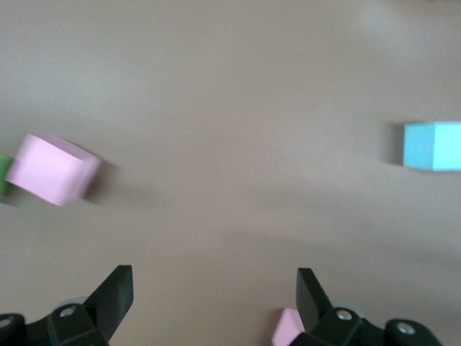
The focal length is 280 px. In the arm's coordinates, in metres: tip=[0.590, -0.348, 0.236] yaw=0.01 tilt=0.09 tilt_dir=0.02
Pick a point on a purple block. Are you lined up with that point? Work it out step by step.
Purple block: pixel (290, 327)
Spot straight below the gripper: (211, 205)
Error right in the image ≈ 0.109 m
Error up in the image ≈ -0.183 m
Image right, in the arm's axes = (cos(yaw), sin(yaw)) = (cos(0.01), sin(0.01)) = (1.000, 0.010)
Image up, in the arm's axes = (-sin(yaw), cos(yaw)) = (-0.010, 1.000)
Move = error right × image right + error up × image up = 0.109 × (1.000, 0.010) + (-0.183) × (-0.010, 1.000) = (0.111, -0.182) m
Goal = tip + move = (0.590, -0.348) + (0.111, -0.182) = (0.701, -0.530) m
Distance to move = √(0.111² + (-0.182)²) = 0.213 m
Lined up (within 0.02 m)? 0.213 ≥ 0.02, so no
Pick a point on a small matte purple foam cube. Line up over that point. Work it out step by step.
Small matte purple foam cube: pixel (52, 169)
Spot straight below the gripper: (211, 205)
Error right in the image ≈ -0.185 m
Error up in the image ≈ 0.061 m
Image right, in the arm's axes = (cos(yaw), sin(yaw)) = (cos(0.01), sin(0.01)) = (1.000, 0.010)
Image up, in the arm's axes = (-sin(yaw), cos(yaw)) = (-0.010, 1.000)
Move = error right × image right + error up × image up = -0.185 × (1.000, 0.010) + 0.061 × (-0.010, 1.000) = (-0.186, 0.059) m
Goal = tip + move = (0.590, -0.348) + (-0.186, 0.059) = (0.404, -0.289) m
Distance to move = √((-0.186)² + 0.059²) = 0.195 m
Lined up before the move (within 0.02 m)? 0.195 ≥ 0.02, so no
